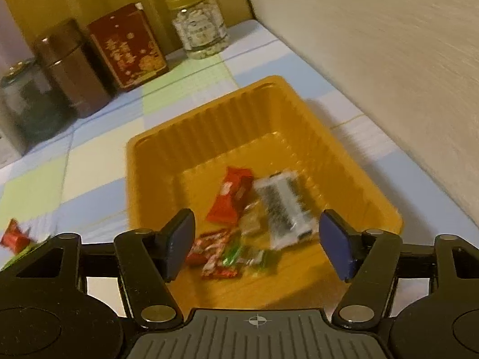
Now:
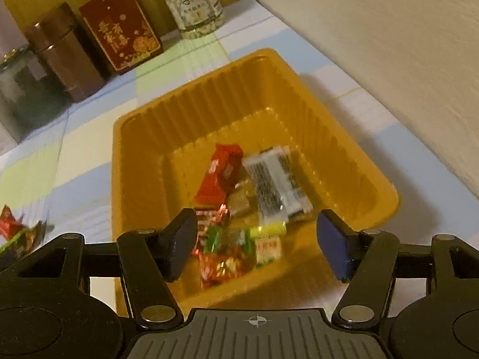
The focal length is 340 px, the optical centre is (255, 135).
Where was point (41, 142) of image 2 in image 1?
[46, 156]
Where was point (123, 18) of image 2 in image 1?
[130, 37]
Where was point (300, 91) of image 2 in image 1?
[309, 119]
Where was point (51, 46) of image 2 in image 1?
[58, 62]
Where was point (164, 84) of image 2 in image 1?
[171, 104]
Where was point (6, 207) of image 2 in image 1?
[13, 220]
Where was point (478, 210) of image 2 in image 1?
[472, 231]
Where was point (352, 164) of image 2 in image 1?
[359, 190]
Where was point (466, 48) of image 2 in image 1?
[466, 86]
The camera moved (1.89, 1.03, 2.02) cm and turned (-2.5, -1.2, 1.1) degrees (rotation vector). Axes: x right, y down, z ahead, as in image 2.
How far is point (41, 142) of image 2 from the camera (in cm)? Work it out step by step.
Match in image 1: (46, 156)
Lens distortion: too large to triangulate
Depth ≈ 58.0 cm
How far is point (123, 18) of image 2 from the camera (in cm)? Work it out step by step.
Match in image 1: (130, 37)
Lens distortion: too large to triangulate
Depth ≈ 58.5 cm
